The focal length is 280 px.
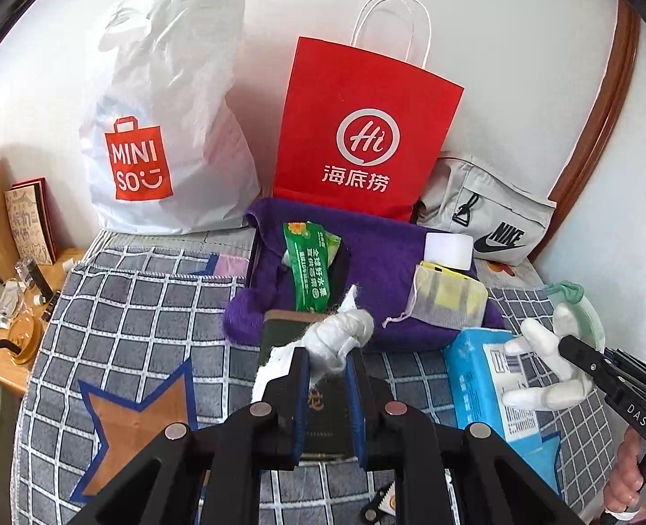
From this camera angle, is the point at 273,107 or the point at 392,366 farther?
the point at 273,107

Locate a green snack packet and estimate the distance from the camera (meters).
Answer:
(310, 266), 0.322 meters

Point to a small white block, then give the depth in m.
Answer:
(448, 251), 0.376 m

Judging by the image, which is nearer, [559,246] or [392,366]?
[392,366]

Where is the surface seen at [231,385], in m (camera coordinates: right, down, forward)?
(-0.085, 0.111, 0.227)

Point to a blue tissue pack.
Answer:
[487, 386]

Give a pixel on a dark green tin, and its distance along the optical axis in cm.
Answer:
(321,405), 18.0 cm

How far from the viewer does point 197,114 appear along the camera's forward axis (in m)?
0.224

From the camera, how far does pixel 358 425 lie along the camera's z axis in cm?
7.0

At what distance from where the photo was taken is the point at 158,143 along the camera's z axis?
0.744ft

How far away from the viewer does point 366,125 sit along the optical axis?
328 millimetres

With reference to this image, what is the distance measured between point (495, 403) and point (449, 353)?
90mm

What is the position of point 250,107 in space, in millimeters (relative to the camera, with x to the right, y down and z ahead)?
(-115, -251, 386)

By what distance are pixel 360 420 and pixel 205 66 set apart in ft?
0.974

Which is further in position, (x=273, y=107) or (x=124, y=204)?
(x=273, y=107)

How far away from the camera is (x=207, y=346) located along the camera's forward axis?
9.86 inches

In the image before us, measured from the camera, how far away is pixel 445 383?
0.280 metres

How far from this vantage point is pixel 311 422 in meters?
0.169

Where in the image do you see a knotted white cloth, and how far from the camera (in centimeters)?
[341,335], 11.8 centimeters

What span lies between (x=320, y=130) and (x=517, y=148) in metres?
0.478

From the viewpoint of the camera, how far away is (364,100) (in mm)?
303

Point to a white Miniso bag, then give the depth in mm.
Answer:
[159, 121], 212 mm

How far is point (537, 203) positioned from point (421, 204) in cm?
27.4
